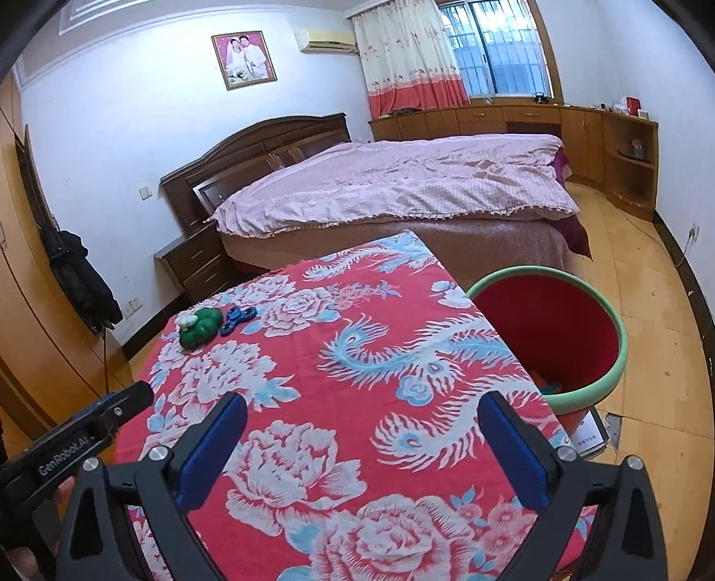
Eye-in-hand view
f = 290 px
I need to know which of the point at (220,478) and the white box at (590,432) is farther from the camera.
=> the white box at (590,432)
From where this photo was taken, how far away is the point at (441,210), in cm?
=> 81.9 cm
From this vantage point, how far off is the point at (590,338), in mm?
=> 316 mm
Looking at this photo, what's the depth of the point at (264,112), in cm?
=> 215.4 cm
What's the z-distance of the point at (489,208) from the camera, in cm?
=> 71.9 cm
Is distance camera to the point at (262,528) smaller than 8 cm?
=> no
